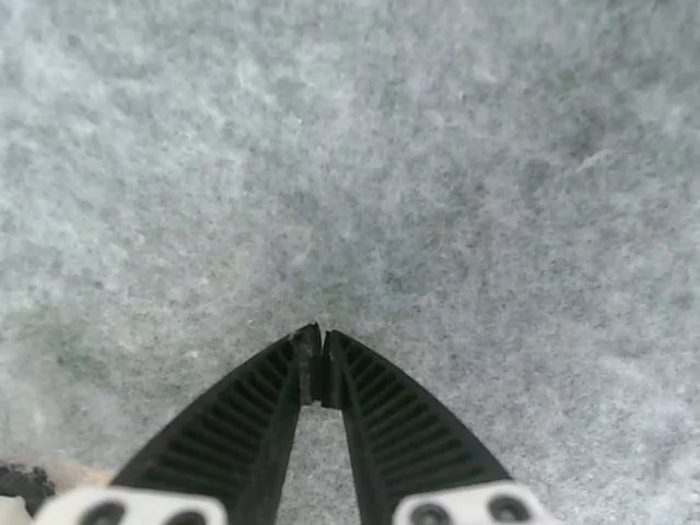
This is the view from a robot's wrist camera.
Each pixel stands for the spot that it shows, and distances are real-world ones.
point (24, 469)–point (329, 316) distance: 9.5 centimetres.
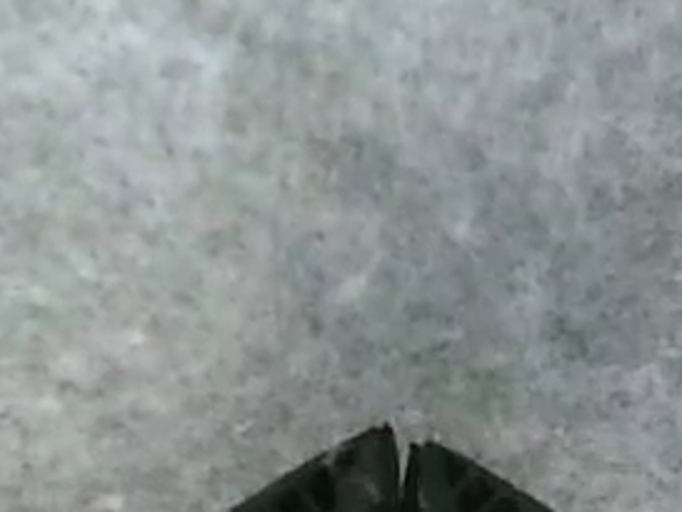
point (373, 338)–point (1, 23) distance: 4.8 centimetres.
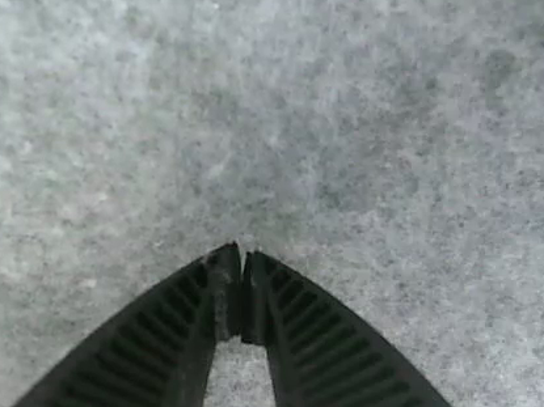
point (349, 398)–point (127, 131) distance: 6.3 centimetres.
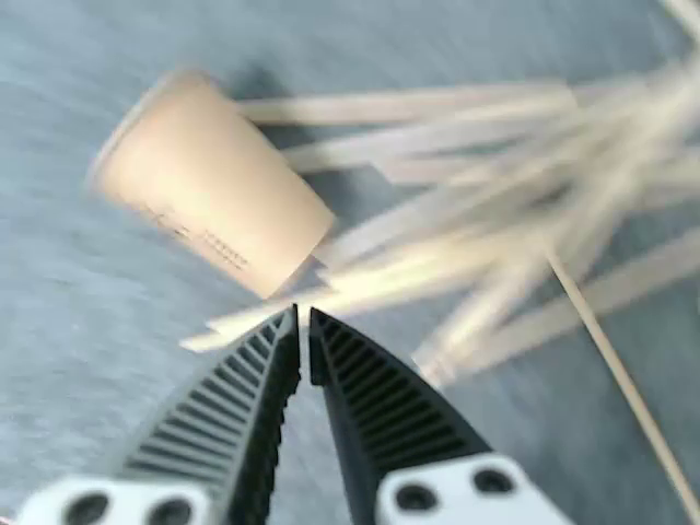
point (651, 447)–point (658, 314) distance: 6.9 centimetres.
